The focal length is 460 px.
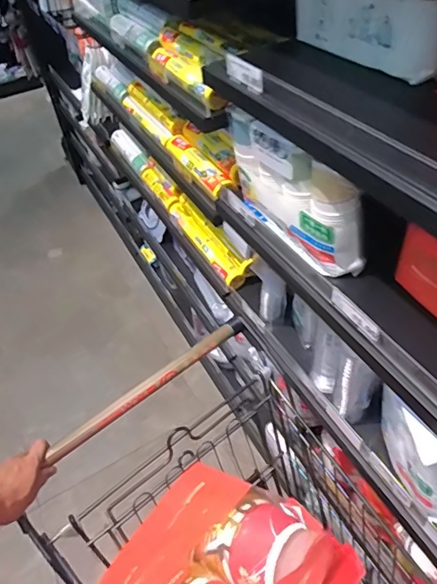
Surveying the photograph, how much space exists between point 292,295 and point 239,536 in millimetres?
505

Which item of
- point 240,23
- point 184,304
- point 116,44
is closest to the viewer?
point 240,23

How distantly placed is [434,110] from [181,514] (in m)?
0.72

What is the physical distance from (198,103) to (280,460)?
2.281ft

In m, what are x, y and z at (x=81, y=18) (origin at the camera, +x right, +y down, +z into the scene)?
(-0.430, -0.858, 1.361)

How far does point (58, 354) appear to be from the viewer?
5.792ft

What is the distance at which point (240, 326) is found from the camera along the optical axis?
0.84 m

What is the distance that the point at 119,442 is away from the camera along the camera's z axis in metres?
1.60

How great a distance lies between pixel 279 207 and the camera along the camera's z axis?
780mm

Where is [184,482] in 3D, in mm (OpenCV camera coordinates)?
(-52, 285, 734)

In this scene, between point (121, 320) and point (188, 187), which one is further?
point (121, 320)

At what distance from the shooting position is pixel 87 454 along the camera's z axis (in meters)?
1.57

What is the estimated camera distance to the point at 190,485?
0.73 meters

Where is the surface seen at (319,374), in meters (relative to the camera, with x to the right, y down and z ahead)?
(0.202, 0.161, 0.951)

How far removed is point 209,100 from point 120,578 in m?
0.73

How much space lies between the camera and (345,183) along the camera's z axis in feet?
2.06

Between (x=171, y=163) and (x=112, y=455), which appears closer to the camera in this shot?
(x=171, y=163)

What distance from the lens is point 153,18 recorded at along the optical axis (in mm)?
976

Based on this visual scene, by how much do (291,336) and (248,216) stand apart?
344mm

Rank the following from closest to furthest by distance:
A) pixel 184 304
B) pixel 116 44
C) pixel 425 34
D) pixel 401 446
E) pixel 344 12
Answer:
pixel 425 34
pixel 344 12
pixel 401 446
pixel 116 44
pixel 184 304

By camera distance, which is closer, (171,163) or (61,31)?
(171,163)

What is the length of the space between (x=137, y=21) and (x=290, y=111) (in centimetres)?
62.9

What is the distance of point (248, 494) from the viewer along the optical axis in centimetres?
66.3
